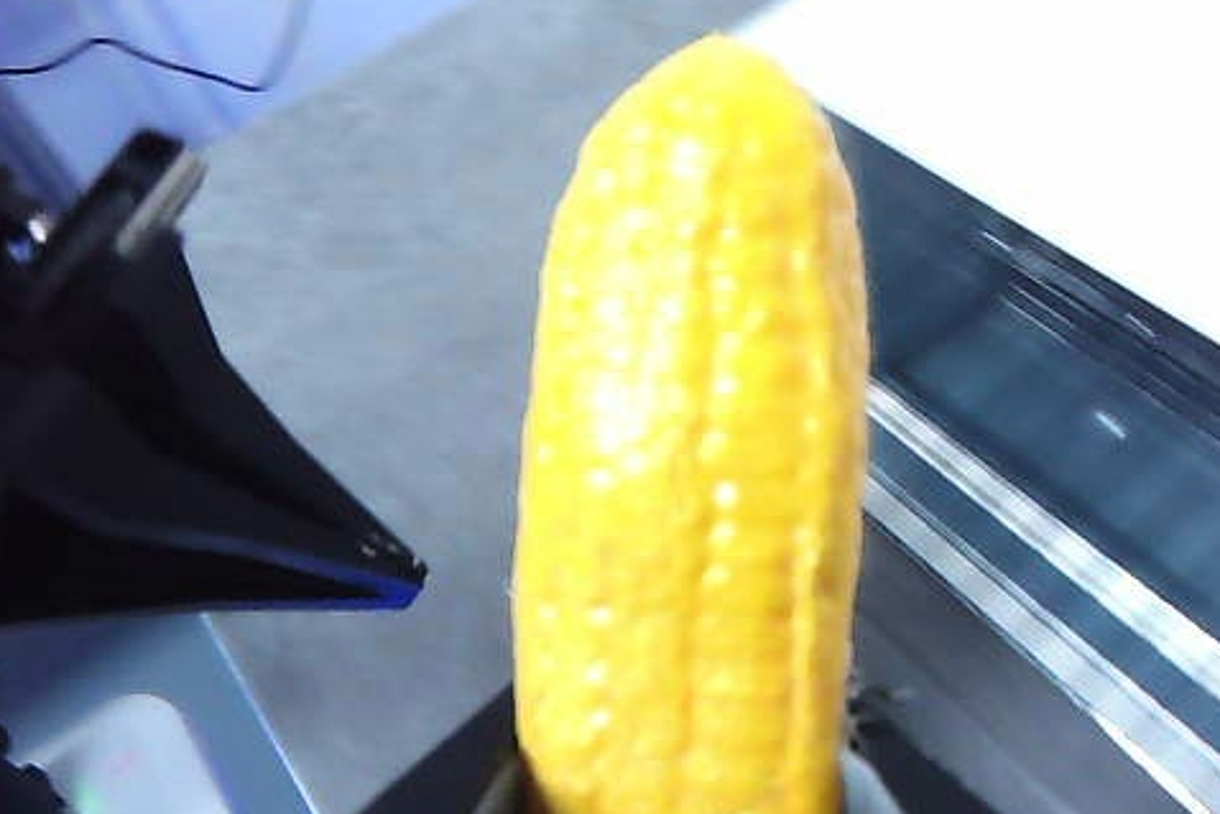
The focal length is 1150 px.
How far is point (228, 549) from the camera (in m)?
0.22
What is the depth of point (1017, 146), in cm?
31.6
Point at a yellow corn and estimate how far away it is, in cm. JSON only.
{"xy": [698, 473], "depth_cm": 9.8}
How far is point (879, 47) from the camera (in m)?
0.35
